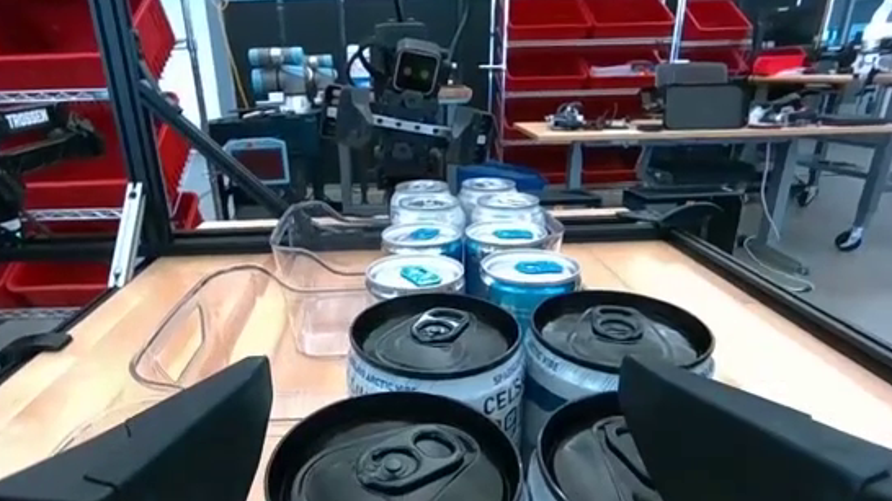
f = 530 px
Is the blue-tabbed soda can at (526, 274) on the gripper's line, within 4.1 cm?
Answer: no
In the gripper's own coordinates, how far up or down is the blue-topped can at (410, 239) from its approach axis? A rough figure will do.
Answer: down 4 cm
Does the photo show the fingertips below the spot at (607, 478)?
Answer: no
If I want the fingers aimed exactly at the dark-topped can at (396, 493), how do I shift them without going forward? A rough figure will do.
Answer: left 1 cm; down 3 cm
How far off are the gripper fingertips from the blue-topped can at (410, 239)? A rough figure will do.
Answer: around 23 cm
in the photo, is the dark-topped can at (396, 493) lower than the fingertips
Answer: yes
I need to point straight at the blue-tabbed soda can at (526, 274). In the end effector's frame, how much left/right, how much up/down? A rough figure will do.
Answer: right 6 cm; down 4 cm
